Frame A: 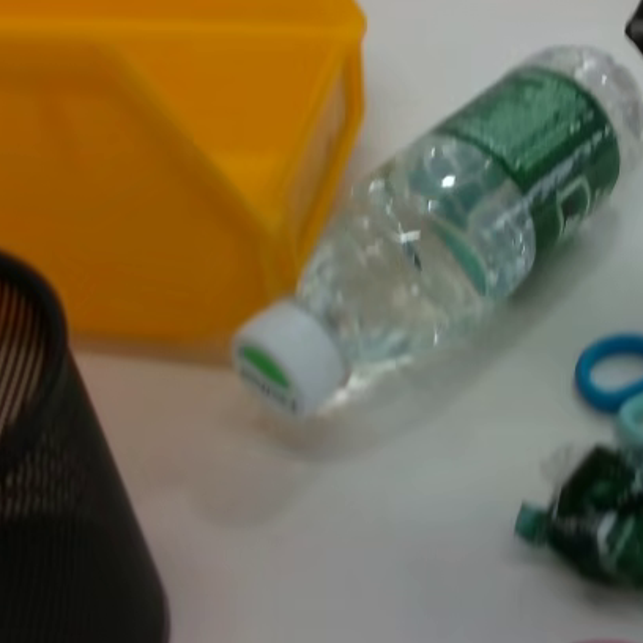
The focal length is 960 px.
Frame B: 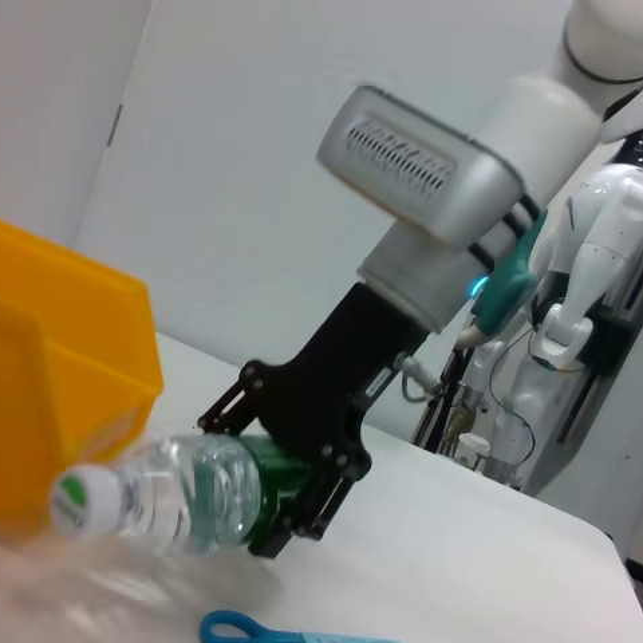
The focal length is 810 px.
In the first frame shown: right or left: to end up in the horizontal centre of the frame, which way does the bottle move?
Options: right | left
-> left
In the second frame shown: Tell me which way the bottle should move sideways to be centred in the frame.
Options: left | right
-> right
